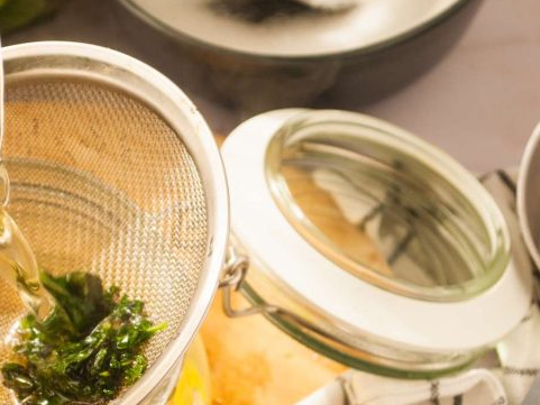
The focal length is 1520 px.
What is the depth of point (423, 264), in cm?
49.1
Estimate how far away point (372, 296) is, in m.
0.43
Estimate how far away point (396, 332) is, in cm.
43.1
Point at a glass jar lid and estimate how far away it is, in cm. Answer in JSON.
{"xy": [371, 242], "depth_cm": 49.3}
